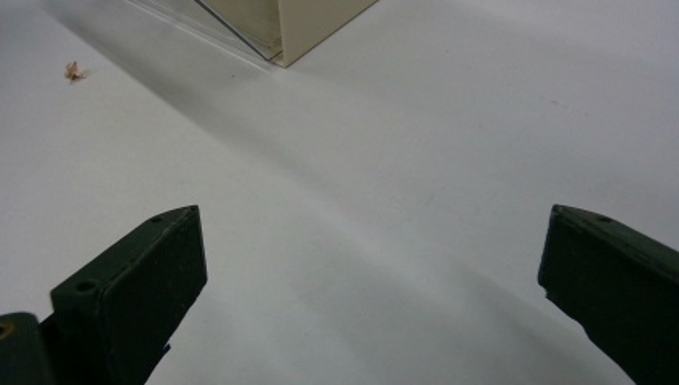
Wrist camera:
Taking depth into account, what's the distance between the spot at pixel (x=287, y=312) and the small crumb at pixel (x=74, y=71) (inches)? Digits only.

10

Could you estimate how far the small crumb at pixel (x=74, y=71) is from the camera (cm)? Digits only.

25

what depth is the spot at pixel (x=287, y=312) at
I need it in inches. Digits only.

5

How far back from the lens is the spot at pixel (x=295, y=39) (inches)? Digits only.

8

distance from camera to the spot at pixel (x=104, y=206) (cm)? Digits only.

17

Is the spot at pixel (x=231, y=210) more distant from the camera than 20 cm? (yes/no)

no

